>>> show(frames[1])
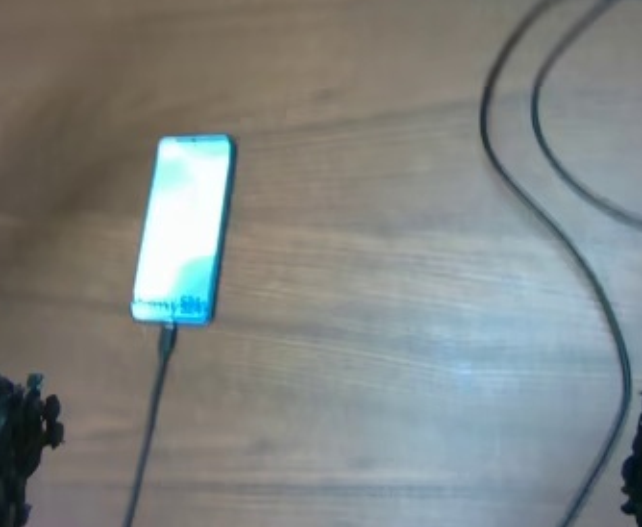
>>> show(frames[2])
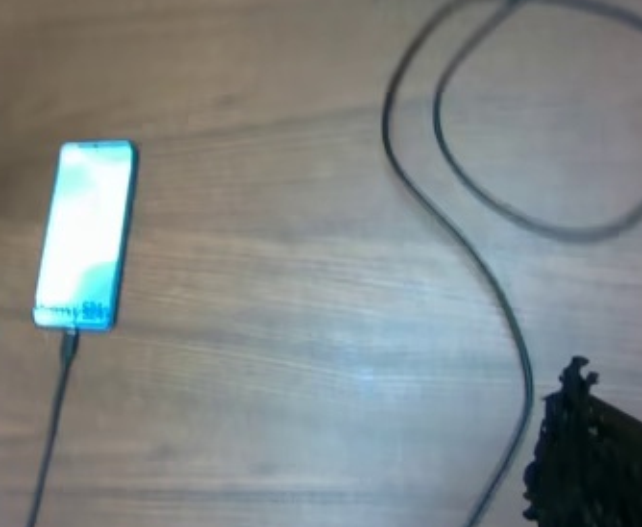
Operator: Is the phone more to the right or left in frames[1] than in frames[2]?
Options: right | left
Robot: right
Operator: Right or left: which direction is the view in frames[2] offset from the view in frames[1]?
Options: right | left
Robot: right
